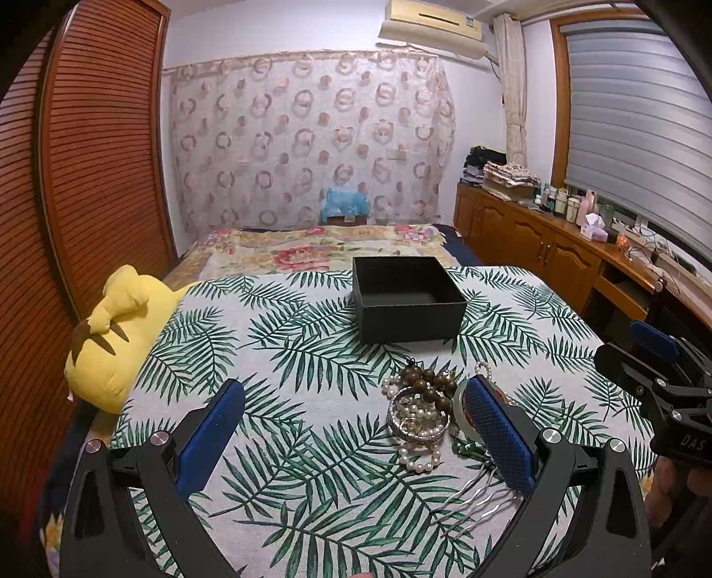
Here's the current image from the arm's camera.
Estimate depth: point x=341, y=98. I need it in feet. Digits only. 5.5
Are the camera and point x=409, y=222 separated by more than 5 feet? Yes
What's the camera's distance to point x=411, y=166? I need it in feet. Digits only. 6.6
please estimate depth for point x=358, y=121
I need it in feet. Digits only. 5.9
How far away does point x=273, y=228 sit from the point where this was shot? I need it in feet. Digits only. 7.0
